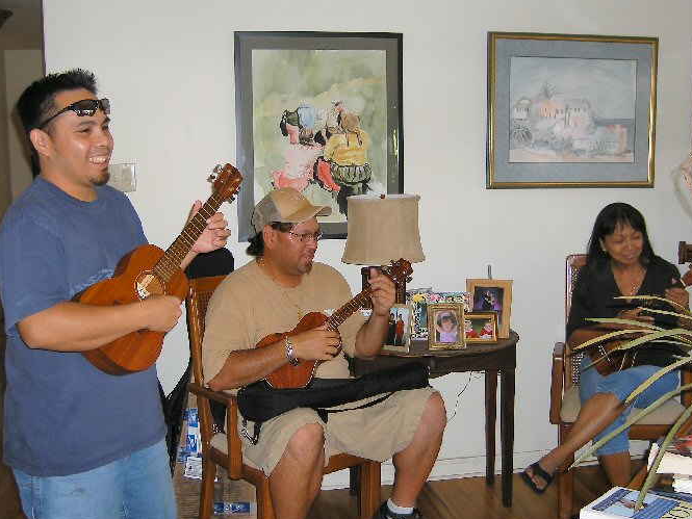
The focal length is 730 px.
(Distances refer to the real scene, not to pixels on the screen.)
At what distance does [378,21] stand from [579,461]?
216 cm

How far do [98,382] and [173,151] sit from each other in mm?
1525

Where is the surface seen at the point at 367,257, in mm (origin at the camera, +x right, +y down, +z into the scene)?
(81, -8, 2709)

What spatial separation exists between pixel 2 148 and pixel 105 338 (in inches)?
229

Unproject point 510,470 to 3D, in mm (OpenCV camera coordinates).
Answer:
(659, 846, 2939)

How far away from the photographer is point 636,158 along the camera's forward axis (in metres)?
3.32

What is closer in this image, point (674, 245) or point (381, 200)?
point (381, 200)

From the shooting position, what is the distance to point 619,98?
129 inches

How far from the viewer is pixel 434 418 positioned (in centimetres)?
249

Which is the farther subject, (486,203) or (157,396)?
(486,203)

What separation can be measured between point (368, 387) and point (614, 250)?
1238 mm

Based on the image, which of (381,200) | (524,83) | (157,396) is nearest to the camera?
(157,396)

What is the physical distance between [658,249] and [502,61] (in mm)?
1140

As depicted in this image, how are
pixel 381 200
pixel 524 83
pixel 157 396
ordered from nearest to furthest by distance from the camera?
pixel 157 396 → pixel 381 200 → pixel 524 83

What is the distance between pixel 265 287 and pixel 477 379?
4.05 ft

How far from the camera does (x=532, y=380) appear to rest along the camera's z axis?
335cm

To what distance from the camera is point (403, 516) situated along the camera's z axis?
2.49 metres

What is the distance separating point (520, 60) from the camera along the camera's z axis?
10.4 ft

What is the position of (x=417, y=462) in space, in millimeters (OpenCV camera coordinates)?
(243, 686, 2482)

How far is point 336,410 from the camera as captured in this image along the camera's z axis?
246cm

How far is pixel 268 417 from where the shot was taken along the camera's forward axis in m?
2.30

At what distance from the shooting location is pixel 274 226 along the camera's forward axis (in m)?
2.52

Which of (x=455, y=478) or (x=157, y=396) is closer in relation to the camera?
(x=157, y=396)
